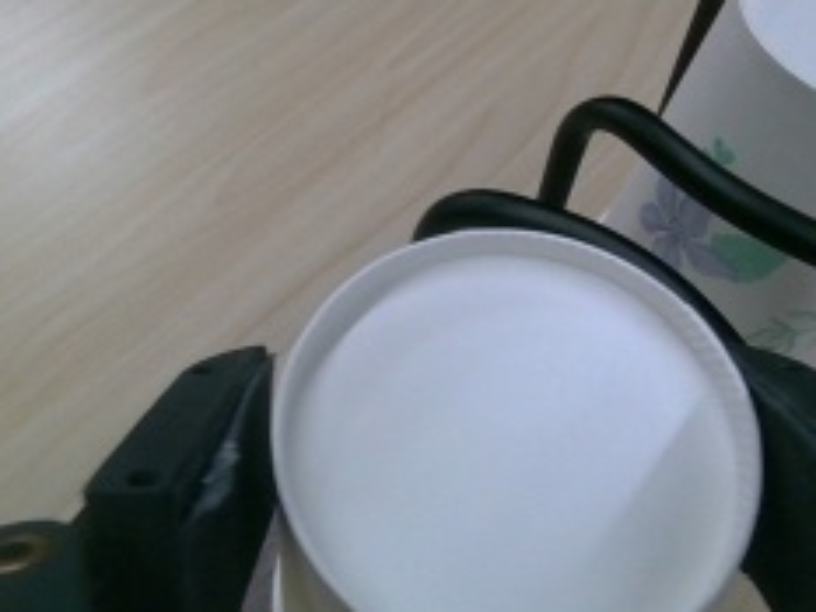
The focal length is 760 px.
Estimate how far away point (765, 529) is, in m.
0.085
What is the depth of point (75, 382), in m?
0.241
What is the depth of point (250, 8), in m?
0.336
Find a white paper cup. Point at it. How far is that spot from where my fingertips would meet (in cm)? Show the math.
Where the fingertips would meet: at (482, 400), depth ≈ 11.4 cm
White paper cup: at (516, 456), depth ≈ 8.3 cm
Ahead = object depth - fingertip depth = 8.3 - 11.4 = -3.1 cm
Right of the fingertips ≈ 0.1 cm
Down from the fingertips ≈ 0.4 cm
Straight-line distance = sqrt(ahead^2 + right^2 + down^2) = sqrt((-3.1)^2 + 0.1^2 + 0.4^2) = 3.1 cm
